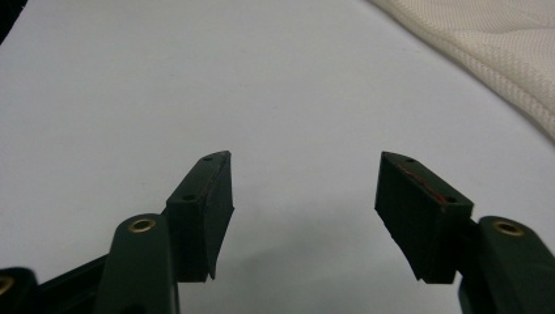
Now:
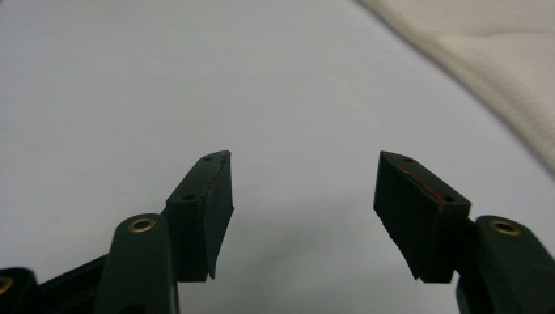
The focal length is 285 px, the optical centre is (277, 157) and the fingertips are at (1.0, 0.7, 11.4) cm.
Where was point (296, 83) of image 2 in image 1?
[306, 82]
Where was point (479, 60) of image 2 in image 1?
[497, 56]
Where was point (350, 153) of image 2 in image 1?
[360, 151]
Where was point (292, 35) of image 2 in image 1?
[303, 36]
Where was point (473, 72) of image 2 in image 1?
[490, 67]
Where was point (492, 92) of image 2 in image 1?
[512, 86]
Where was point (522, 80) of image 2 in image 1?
[543, 74]
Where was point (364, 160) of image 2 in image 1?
[369, 159]
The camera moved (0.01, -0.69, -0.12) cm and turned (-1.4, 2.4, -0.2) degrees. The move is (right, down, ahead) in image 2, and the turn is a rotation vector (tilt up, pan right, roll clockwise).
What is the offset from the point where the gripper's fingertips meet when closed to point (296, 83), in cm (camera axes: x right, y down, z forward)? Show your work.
Same point in image 1: (306, 82)
Lens distortion: small
With the camera's turn undone = (306, 82) rotated by (1.4, -2.4, 0.2) degrees = (294, 75)
Shift in y = 75 − 83 = -8 px, too small to triangulate
Depth ≈ 21.8 cm
Right of the camera = (x − centre x) × depth / focal length = (296 − 277) × 21.8 / 285 = 1.5 cm
Down from the camera = (y − centre y) × depth / focal length = (83 − 157) × 21.8 / 285 = -5.7 cm
From the fingertips = (right, down, depth) − fingertips = (1.5, -5.7, 21.8) − (1.0, 0.7, 11.4) = (0.5, -6.4, 10.4) cm
Would closing now pinch that exact spot? no
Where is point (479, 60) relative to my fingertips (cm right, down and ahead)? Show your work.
Same point in image 1: (497, 56)
Lens distortion: small
With the camera's turn undone = (497, 56) rotated by (1.4, -2.4, 0.2) degrees = (481, 52)
Shift in y = 52 − 60 = -8 px, too small to triangulate
Depth ≈ 24.3 cm
Right of the camera ≈ 17.4 cm
Down from the camera ≈ -8.3 cm
From the fingertips = (right, down, depth) − fingertips = (17.4, -8.3, 24.3) − (1.0, 0.7, 11.4) = (16.4, -9.0, 12.9) cm
Would closing now pinch that exact spot? no
